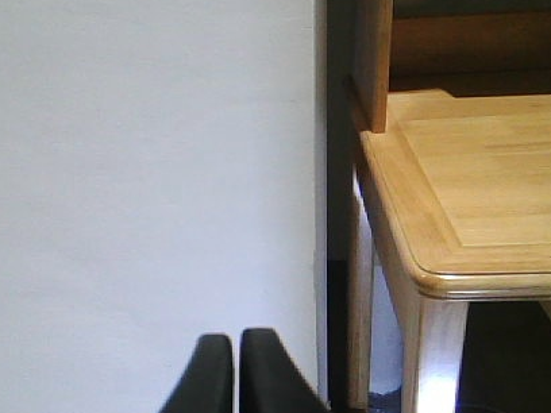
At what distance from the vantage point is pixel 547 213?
58.8cm

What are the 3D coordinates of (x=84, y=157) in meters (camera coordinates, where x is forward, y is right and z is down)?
(0.765, -0.221, -0.057)

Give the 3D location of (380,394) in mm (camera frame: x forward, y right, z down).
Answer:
(1245, 190, 345)

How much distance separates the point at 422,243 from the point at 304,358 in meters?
0.404

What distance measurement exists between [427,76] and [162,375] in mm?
552

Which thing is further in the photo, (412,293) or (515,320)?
(515,320)

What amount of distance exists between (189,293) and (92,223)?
0.503ft

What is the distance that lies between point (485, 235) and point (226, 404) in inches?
19.74

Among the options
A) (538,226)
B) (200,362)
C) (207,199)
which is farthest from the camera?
(207,199)

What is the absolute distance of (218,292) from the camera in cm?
85.3

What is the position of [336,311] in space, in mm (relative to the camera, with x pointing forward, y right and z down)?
(1149, 104, 179)

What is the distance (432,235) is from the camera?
1.843 feet

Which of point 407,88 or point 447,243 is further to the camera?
point 407,88

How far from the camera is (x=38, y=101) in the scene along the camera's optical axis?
734 millimetres

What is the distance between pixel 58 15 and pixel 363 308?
65.0 centimetres

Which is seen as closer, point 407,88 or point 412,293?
point 412,293

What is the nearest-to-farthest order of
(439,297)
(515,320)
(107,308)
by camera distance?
1. (439,297)
2. (107,308)
3. (515,320)

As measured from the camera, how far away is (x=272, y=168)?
779 millimetres

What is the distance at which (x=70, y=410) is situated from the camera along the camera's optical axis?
0.932 metres

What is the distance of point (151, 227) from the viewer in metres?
0.808

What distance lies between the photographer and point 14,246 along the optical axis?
32.02 inches

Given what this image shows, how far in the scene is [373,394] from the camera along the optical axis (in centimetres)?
124.0

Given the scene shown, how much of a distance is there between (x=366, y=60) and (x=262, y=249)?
25.5 centimetres
